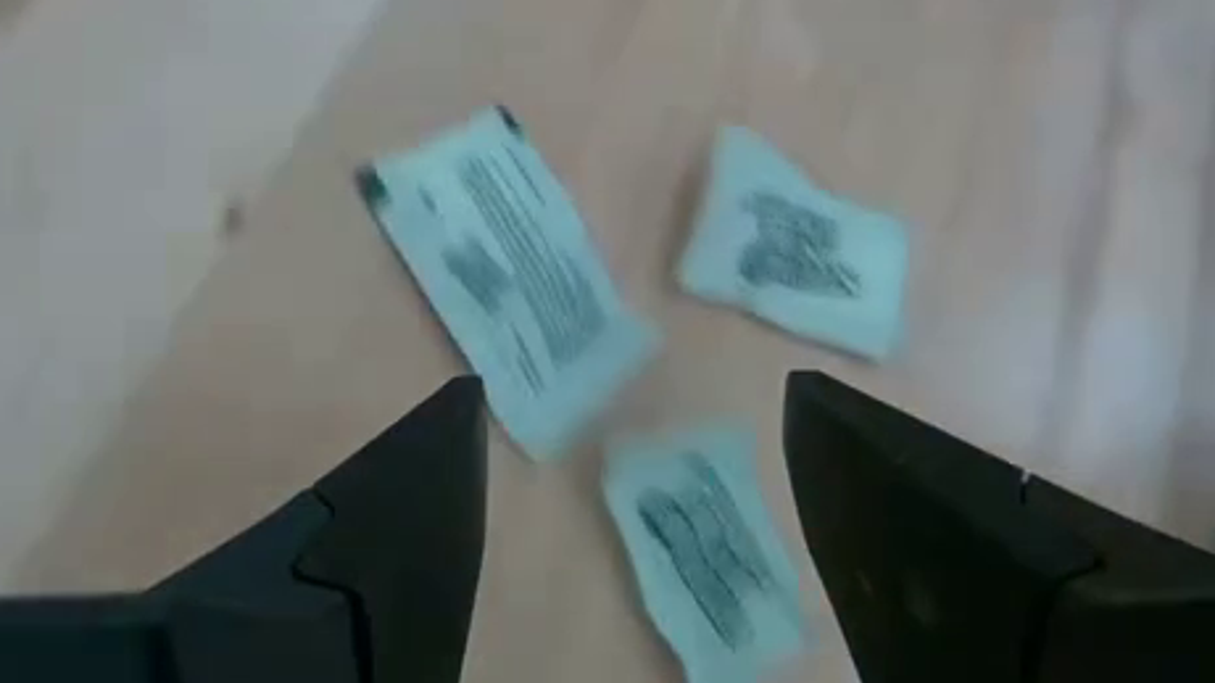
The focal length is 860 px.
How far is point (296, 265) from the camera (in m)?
0.148
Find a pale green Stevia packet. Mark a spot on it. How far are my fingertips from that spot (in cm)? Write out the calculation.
Where the fingertips would meet: pixel (632, 400), depth ~ 11.0 cm
Pale green Stevia packet: pixel (467, 199), depth ~ 16.0 cm
Ahead = object depth - fingertip depth = 16.0 - 11.0 = 5.0 cm
Right of the fingertips ~ -2.6 cm
Down from the fingertips ~ -2.9 cm
Straight-line distance = sqrt(ahead**2 + right**2 + down**2) = sqrt(5.0**2 + (-2.6)**2 + (-2.9)**2) = 6.3 cm
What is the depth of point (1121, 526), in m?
0.065
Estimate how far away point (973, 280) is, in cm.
20.9
